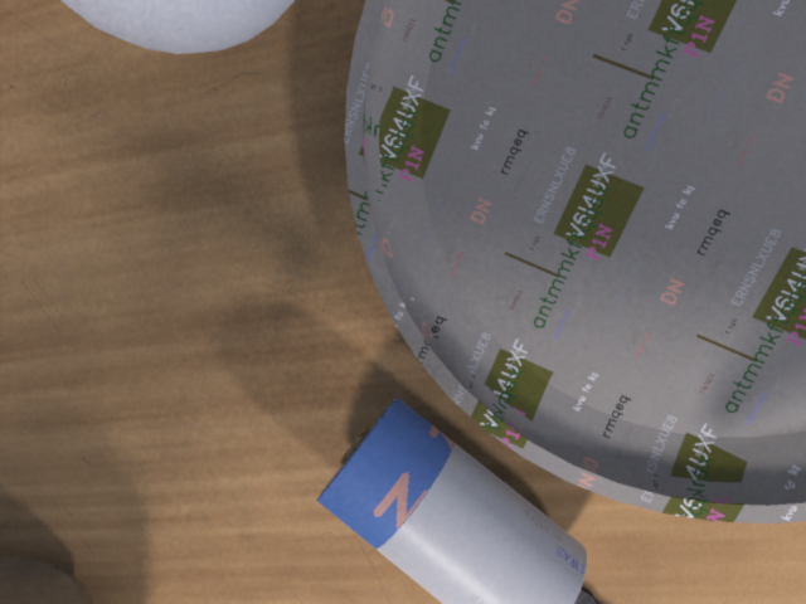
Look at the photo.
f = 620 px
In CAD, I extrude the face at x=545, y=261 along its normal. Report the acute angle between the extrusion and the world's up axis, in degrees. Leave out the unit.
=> 0
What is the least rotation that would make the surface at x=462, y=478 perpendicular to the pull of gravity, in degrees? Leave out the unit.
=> 65
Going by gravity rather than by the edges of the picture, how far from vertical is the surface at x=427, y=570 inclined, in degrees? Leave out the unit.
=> 71
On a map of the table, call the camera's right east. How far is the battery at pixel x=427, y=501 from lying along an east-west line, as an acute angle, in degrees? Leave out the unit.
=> 36
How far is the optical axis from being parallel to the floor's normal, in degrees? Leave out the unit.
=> 16
